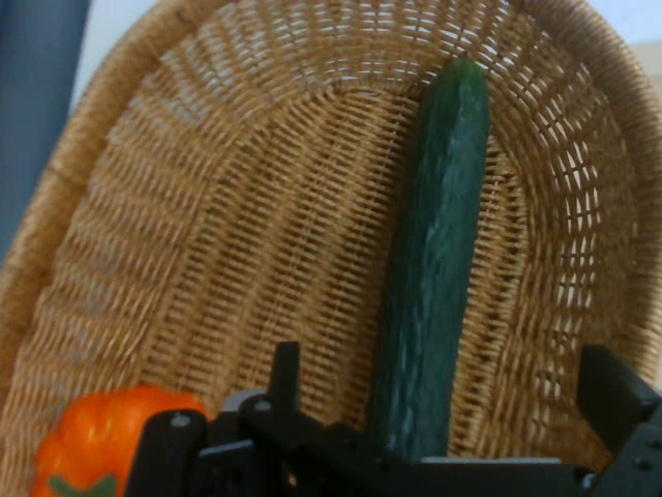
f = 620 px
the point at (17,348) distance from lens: 29.0 cm
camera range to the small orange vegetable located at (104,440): 26.1 cm
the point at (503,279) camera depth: 31.9 cm
